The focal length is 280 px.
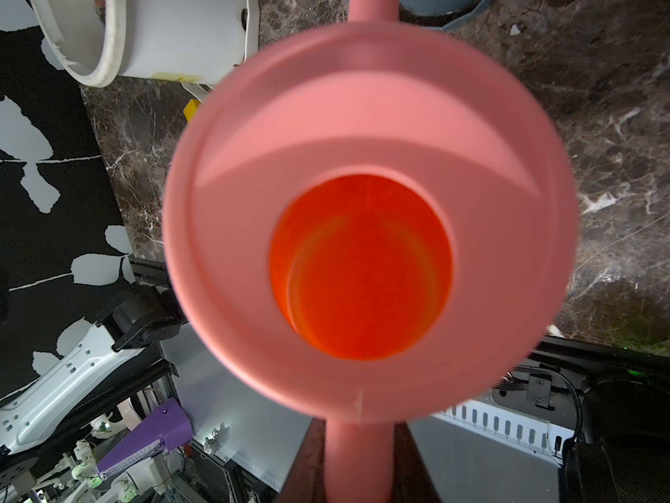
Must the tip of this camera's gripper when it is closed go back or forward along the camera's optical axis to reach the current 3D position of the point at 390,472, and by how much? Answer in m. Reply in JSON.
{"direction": "back", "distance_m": 0.036}

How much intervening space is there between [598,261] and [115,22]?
40.9 centimetres

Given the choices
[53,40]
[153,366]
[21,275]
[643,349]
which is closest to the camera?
[643,349]

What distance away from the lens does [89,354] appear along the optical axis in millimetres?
434

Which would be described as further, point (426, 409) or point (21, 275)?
point (21, 275)

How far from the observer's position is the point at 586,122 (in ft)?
0.630

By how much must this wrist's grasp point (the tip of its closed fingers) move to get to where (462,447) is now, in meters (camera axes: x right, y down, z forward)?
(0.146, 0.166, 0.228)

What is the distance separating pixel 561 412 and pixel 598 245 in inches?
5.72

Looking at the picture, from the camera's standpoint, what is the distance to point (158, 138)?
1.698 ft

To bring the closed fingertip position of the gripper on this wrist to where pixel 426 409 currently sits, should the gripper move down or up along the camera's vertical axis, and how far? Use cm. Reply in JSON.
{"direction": "up", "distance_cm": 2.5}

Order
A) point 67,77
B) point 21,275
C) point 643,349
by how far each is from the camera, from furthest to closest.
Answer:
point 67,77 → point 21,275 → point 643,349

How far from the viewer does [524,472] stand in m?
0.285

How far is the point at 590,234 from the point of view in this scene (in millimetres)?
206

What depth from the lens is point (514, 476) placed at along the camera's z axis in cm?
29.2

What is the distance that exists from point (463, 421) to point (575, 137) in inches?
11.34

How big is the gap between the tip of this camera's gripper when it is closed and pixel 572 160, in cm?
23.5

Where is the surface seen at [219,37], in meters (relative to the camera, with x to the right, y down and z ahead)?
(-0.118, -0.206, 0.306)

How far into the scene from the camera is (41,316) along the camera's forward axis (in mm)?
609

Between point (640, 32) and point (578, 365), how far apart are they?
226 mm

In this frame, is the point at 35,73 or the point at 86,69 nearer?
the point at 86,69

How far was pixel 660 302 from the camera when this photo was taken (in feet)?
0.628

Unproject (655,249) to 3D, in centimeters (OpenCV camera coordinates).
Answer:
(23.1, -0.1, 18.6)

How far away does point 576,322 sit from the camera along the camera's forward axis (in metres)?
0.226

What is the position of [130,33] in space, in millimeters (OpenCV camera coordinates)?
(-164, -164, 244)

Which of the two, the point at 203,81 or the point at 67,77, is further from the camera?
the point at 67,77

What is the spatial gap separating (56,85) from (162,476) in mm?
1293

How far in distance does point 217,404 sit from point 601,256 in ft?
2.545
